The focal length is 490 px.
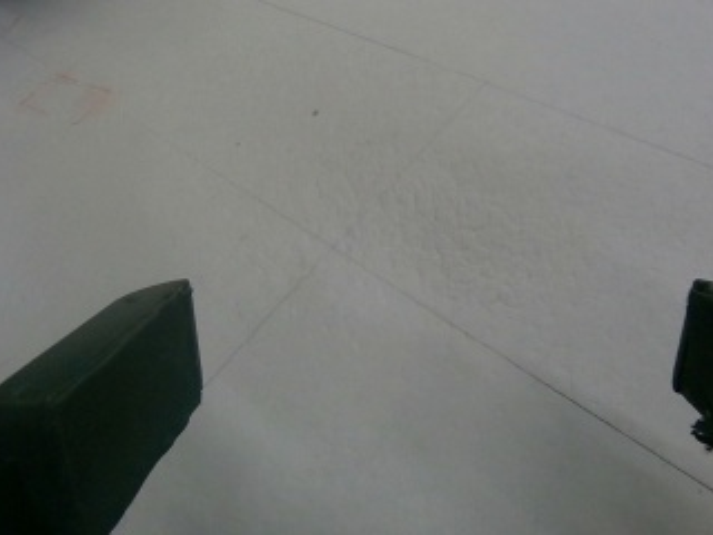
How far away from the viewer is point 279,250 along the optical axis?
17.2 centimetres

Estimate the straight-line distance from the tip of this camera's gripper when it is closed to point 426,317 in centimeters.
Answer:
3.8

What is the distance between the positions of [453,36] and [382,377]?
0.15m

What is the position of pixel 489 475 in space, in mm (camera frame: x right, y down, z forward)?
(35, 54, 123)

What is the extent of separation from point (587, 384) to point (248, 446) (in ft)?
0.32

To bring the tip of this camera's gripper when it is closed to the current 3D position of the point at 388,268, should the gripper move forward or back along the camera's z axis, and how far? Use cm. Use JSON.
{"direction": "forward", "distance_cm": 4.7}

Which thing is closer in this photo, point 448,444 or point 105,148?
point 448,444

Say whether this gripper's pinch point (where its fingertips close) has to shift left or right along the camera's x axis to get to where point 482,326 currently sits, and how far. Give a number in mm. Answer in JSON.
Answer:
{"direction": "right", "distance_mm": 21}

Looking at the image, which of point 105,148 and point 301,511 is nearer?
point 301,511

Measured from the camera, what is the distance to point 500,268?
0.15m

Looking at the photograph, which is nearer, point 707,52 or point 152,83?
point 707,52

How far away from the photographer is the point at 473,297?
0.15 meters

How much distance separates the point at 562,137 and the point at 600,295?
0.209 feet

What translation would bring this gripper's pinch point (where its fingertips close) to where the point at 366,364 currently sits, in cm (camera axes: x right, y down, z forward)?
(-1.4, 2.3, 3.4)

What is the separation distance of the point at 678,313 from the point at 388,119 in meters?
0.12

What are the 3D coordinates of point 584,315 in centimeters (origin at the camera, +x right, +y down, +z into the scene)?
(6.7, 1.4, 13.8)

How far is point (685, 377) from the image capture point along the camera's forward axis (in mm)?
86

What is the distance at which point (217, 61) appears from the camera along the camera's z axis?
0.23 m

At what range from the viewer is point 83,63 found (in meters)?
0.26

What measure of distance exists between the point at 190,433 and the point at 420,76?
159 millimetres

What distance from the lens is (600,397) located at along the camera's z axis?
12.6 cm

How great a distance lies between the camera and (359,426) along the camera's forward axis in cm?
13.7

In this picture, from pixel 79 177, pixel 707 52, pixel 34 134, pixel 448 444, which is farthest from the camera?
pixel 34 134

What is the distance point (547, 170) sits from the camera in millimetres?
165

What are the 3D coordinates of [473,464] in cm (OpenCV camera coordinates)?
(3.1, 5.2, 12.5)

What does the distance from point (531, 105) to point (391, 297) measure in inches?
3.73

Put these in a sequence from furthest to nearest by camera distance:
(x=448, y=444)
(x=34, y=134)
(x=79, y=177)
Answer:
(x=34, y=134)
(x=79, y=177)
(x=448, y=444)
